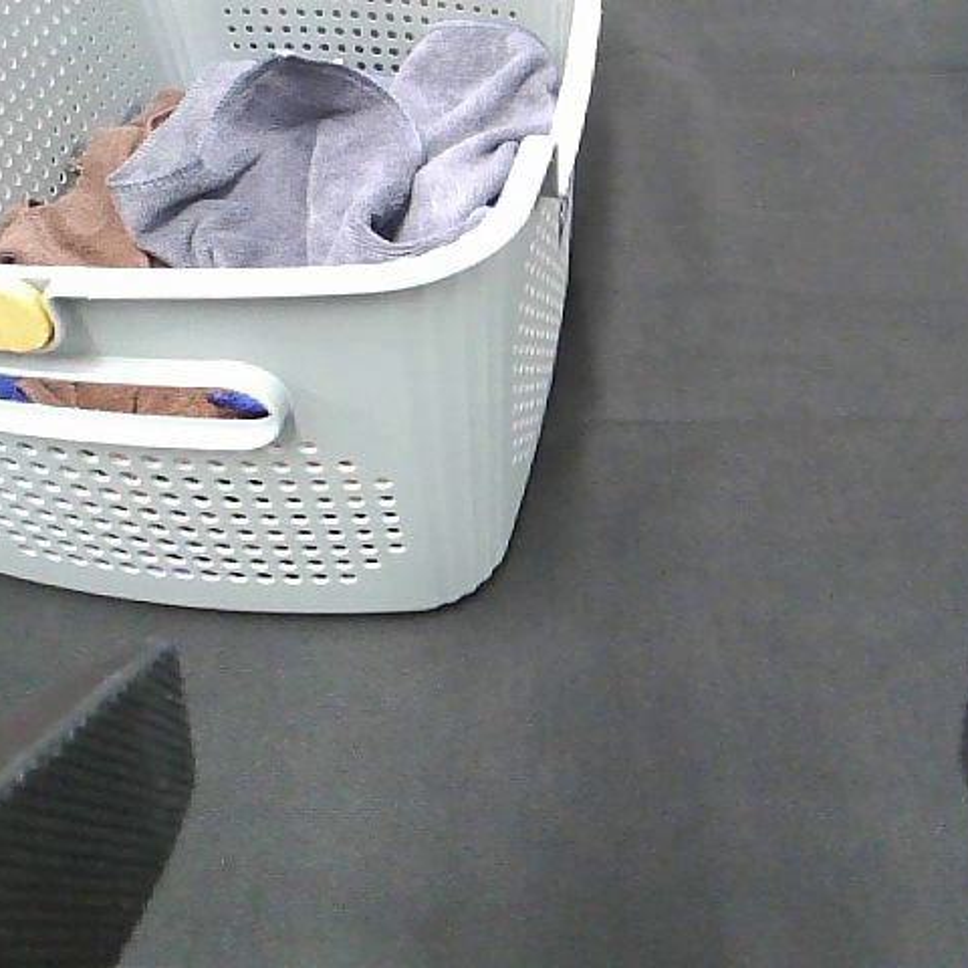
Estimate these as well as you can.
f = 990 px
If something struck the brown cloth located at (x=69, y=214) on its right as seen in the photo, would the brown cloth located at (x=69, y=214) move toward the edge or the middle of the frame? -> the edge
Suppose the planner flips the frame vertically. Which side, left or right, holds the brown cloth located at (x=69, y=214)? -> left
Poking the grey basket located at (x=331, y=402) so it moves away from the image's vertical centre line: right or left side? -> right
